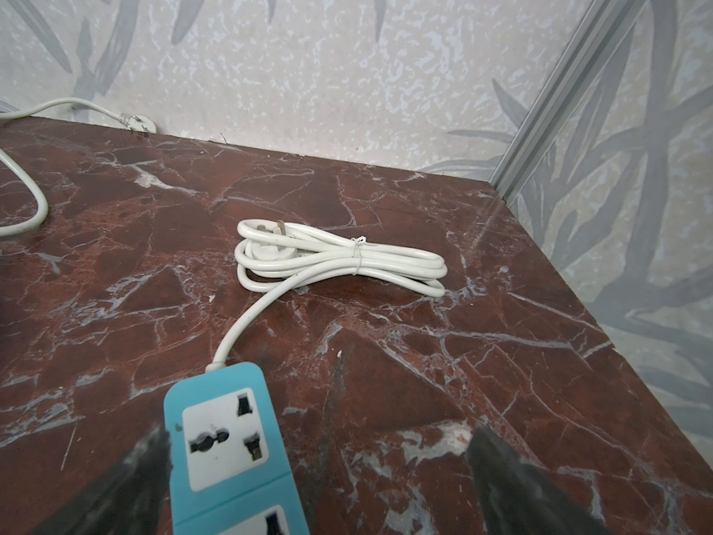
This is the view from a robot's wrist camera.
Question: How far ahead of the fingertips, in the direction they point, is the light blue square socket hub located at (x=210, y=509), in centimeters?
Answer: 0.7 cm

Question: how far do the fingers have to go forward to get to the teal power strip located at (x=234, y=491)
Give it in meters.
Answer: 0.013 m

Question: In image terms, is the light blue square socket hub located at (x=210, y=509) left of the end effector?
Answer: yes

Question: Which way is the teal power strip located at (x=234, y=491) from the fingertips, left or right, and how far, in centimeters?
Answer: left 3.3 cm

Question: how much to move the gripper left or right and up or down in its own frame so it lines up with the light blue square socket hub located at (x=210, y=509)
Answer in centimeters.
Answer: left 4.2 cm, down 4.8 cm

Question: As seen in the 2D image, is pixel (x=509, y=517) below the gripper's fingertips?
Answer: yes

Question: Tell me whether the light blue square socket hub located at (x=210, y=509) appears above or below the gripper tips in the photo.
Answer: below

